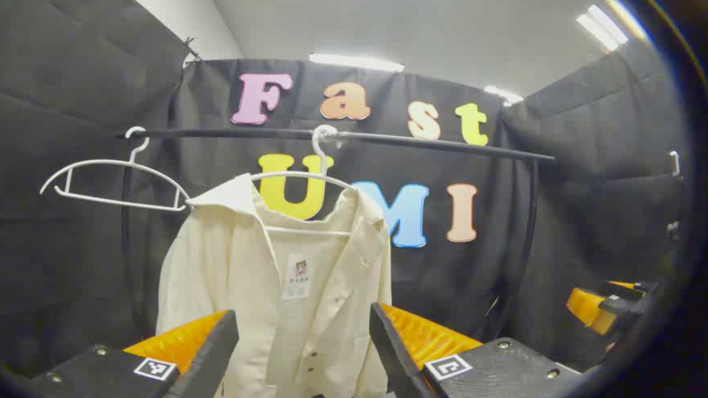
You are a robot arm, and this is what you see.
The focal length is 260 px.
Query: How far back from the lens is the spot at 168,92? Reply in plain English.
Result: Close to 110.7 centimeters.
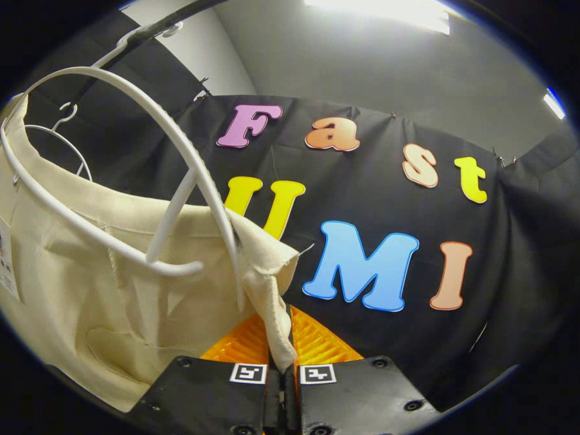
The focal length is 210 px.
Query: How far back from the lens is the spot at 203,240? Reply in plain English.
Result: Close to 14.1 centimeters.
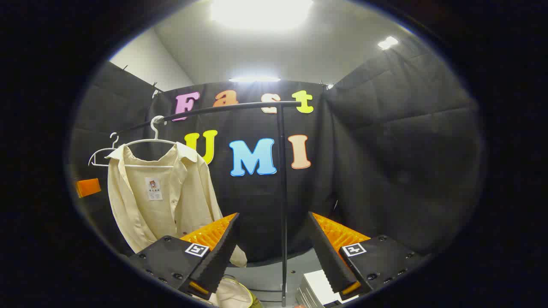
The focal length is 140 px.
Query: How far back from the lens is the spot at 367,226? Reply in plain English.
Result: Close to 64.3 centimeters.
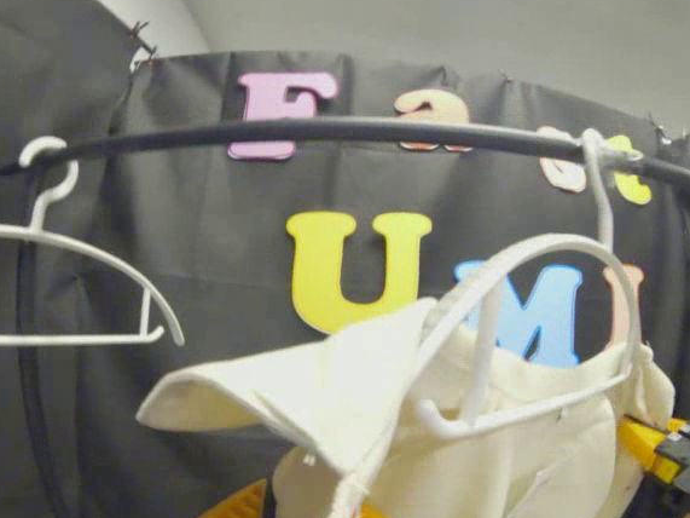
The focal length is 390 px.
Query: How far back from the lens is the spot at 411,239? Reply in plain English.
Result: Close to 96.9 centimeters.
